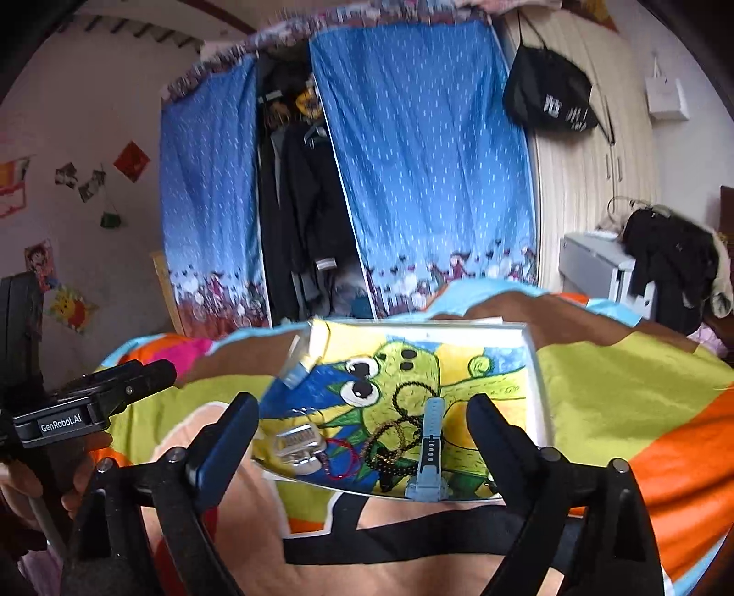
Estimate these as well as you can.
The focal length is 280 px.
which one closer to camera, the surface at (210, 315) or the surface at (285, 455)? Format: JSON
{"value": "surface at (285, 455)"}
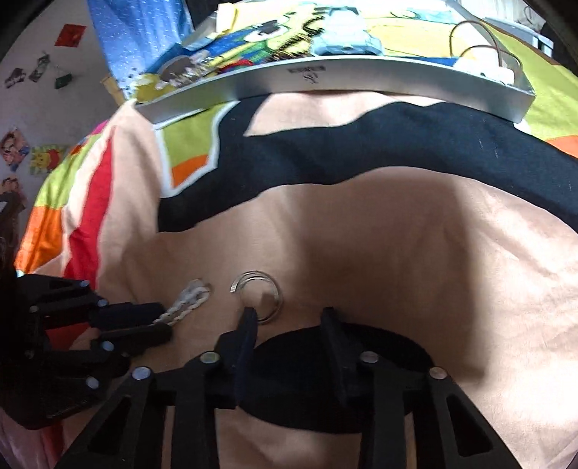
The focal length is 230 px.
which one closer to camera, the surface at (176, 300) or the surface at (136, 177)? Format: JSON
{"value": "surface at (176, 300)"}
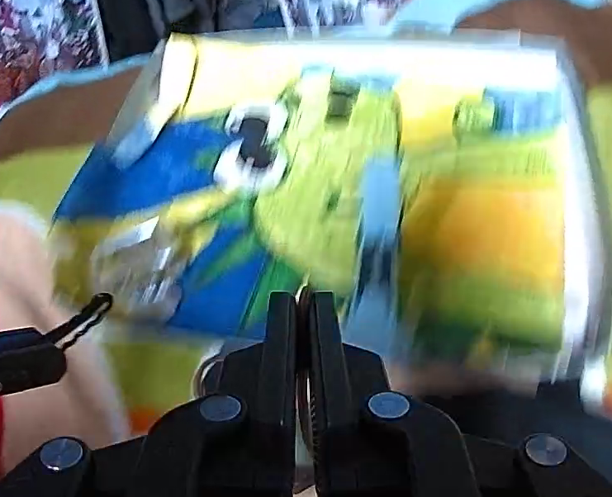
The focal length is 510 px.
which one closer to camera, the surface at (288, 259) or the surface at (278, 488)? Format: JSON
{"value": "surface at (278, 488)"}
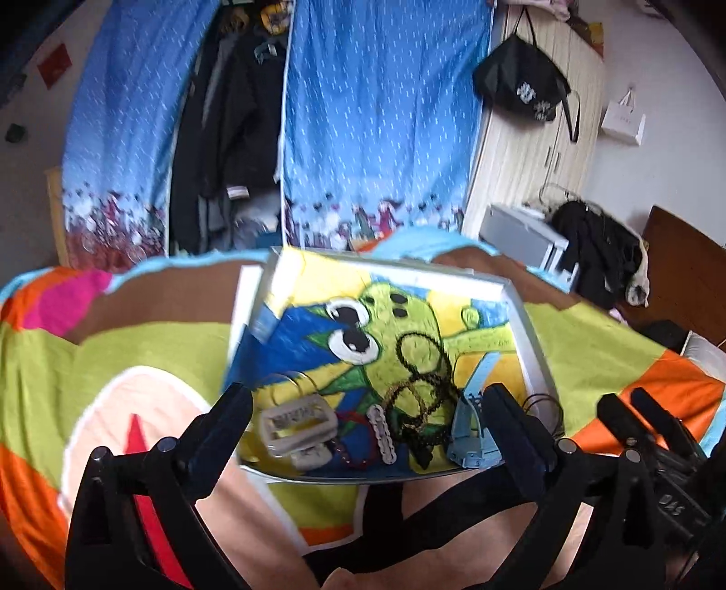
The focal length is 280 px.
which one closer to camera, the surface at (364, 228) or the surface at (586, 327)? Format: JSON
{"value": "surface at (586, 327)"}
